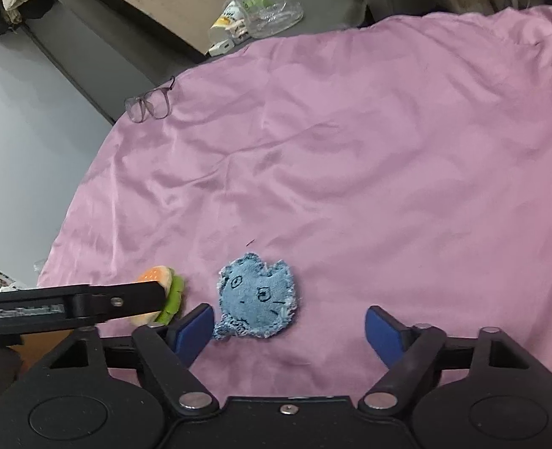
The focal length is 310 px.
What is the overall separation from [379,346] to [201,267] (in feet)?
0.587

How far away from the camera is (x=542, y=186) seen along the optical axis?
15.5 centimetres

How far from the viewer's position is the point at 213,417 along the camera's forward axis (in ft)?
0.170

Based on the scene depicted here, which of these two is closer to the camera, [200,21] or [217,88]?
[217,88]

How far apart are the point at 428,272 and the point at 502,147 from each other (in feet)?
0.373

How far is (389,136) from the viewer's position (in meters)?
0.233

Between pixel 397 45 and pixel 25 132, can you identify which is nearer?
pixel 397 45

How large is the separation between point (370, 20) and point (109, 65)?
1.163 meters

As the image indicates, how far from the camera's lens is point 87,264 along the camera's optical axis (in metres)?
0.361

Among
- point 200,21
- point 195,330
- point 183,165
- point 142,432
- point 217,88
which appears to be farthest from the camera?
point 200,21

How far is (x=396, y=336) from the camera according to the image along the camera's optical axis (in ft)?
0.323

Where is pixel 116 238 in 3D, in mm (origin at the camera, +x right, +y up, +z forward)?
(-195, -16, 350)

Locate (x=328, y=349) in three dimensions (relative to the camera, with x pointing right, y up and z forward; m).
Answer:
(0.030, -0.071, 0.169)

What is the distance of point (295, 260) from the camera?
215mm

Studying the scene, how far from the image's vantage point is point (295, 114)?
0.303 meters

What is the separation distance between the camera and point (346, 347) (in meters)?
0.165

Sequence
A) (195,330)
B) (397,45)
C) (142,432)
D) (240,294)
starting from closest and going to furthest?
(142,432) < (195,330) < (240,294) < (397,45)

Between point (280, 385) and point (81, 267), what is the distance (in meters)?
0.329

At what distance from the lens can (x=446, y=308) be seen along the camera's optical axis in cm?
15.1

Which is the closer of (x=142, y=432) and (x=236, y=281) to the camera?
(x=142, y=432)

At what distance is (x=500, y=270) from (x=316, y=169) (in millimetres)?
159

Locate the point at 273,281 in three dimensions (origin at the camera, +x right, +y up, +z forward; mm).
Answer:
(-2, -35, 195)

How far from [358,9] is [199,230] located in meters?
0.490
